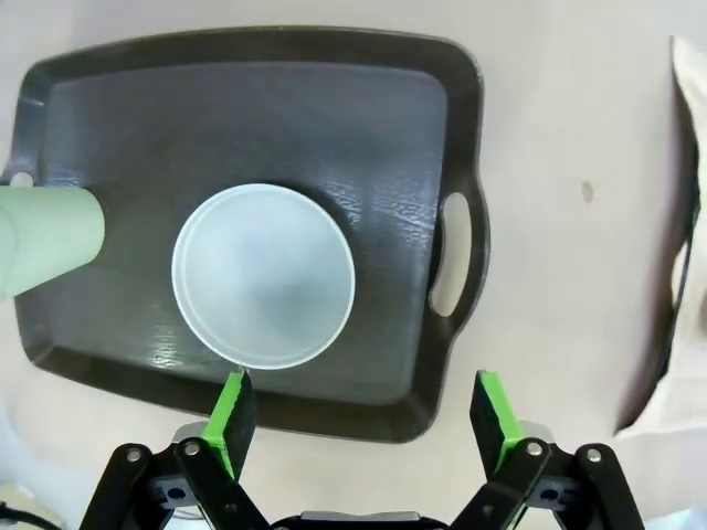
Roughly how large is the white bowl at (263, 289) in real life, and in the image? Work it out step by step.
Actual span ≈ 11.4 cm
Edge pixels: (263, 183), (263, 369)
Span in pixels = 369 - 183 = 186 px
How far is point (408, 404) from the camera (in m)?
0.30
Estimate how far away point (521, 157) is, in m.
0.27
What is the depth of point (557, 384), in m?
0.30
